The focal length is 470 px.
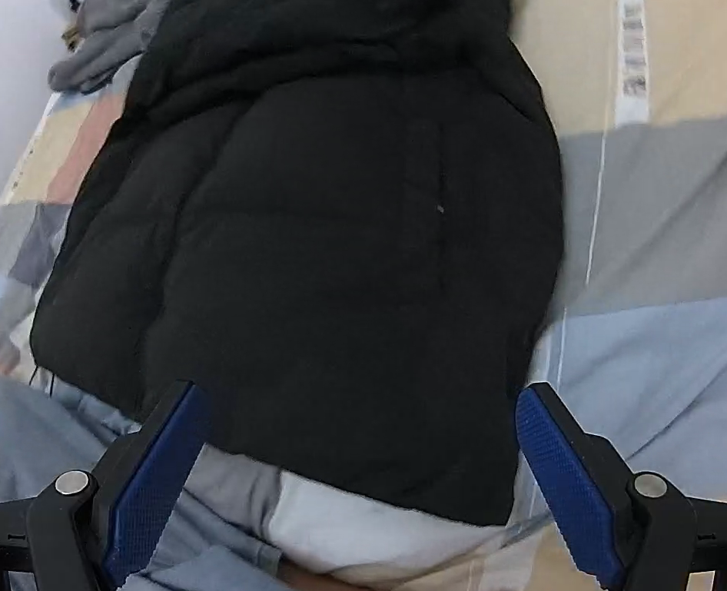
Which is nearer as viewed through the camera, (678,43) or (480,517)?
(480,517)

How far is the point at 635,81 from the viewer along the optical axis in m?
0.306

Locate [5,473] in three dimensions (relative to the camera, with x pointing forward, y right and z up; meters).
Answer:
(0.324, -0.331, -0.175)

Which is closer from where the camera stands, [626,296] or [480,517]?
[480,517]

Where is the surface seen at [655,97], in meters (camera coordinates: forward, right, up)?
(0.292, 0.229, 0.149)

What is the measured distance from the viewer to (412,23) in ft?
1.081

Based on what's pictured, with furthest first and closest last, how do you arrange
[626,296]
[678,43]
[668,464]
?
[678,43], [626,296], [668,464]

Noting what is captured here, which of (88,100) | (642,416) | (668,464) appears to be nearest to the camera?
(668,464)

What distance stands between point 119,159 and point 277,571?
50.0 centimetres

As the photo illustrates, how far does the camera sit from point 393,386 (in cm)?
25.7

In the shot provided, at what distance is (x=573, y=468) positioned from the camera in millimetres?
82

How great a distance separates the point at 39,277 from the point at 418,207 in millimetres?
608

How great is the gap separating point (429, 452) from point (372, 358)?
0.208ft

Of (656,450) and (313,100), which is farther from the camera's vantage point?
(313,100)

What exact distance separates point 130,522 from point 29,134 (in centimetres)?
170.9

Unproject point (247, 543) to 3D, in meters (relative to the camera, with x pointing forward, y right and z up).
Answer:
(0.311, -0.085, -0.187)

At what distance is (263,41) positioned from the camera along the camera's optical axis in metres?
0.388

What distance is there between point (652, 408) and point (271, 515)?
0.259 m

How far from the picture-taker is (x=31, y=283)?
2.000 ft

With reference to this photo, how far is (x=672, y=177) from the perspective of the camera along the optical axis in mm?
260

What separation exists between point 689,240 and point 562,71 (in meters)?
0.190

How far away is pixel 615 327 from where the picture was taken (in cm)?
25.0

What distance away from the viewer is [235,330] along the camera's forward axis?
0.300 metres
